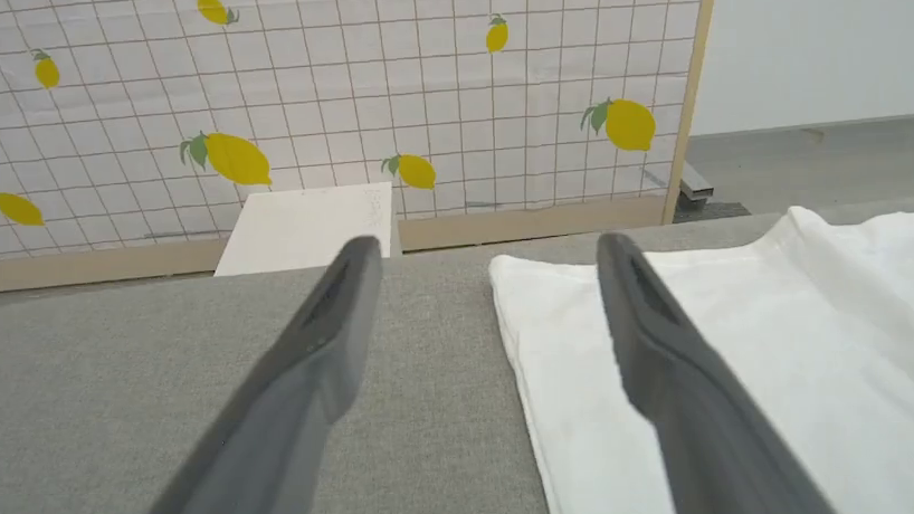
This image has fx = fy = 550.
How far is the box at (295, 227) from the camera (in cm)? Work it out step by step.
Real size ~ 22.9 cm
Opposite edges: (230, 236), (394, 216)
Apparent size = sqrt((394 - 230)**2 + (236 - 216)**2) = 165 px
Distance from the camera = focal length * real size / apparent size = 550 * 22.9 / 165 = 76.3 cm
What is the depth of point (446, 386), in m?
0.256
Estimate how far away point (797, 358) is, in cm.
25.7
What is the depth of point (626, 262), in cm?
10.4
